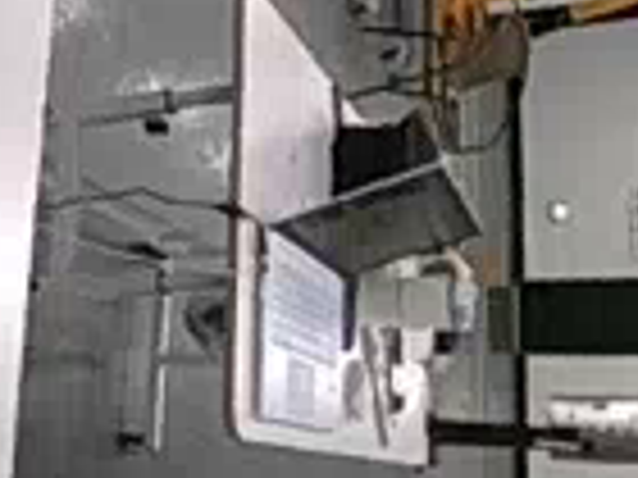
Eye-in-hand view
Let me check the distance from point [257, 2] to the open laptop at [375, 220]. A rough figure will do. About 0.3 metres
What depth does the camera see the open laptop at [375, 220] at? A rough figure will do. About 1.4 metres
how far away is point [15, 266] from the camera in this shot
A rough figure will do. About 0.6 metres
Point [289, 380] is how far from the camera? A rough figure will do. About 1.3 metres
What distance is point [581, 120] from the camera at? A rough figure will do. About 8.0 metres
How far off is point [635, 389] from whoever took this picture? A rough figure will do. About 8.0 metres
Estimate the real-world distance between point [289, 380] and point [581, 120]. A rough figure will do. About 7.0 metres
Of point [120, 29] and point [257, 2], which has the smaller depth? Point [257, 2]
